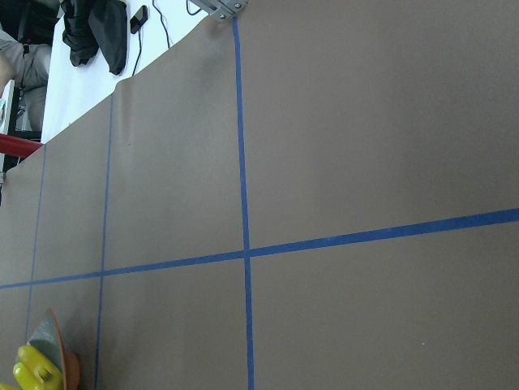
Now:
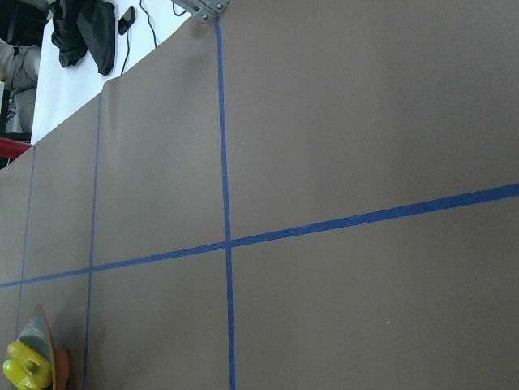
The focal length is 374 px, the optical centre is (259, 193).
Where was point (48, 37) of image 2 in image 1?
[58, 36]
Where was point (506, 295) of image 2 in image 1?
out of view
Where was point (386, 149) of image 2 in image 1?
[419, 158]
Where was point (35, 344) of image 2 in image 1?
[45, 349]
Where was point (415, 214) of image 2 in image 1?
[452, 229]
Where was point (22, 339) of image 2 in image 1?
[32, 342]
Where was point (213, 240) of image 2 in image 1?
[231, 249]
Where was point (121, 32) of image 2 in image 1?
[133, 31]
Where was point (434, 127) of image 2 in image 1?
[473, 136]
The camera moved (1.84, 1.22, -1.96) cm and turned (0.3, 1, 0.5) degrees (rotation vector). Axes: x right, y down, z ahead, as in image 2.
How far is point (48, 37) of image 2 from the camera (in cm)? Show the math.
Match in image 1: (58, 36)
Lens distortion: small
Corrected for the turn = (58, 36) rotated by (-0.3, -1, -0.5) degrees = (49, 39)
Shift in y = 39 - 37 = 2 px, too small to triangulate
Depth ~ 151.0 cm
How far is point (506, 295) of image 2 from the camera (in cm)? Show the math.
Match in image 1: out of view, so can't triangulate
Depth ~ 29.5 cm
